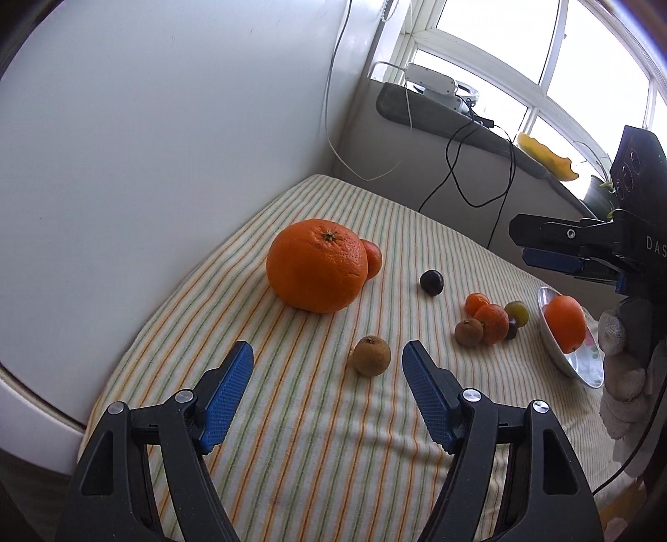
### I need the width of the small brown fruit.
2.5cm.

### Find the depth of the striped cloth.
12.0cm.

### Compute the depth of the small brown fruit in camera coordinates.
15.0cm.

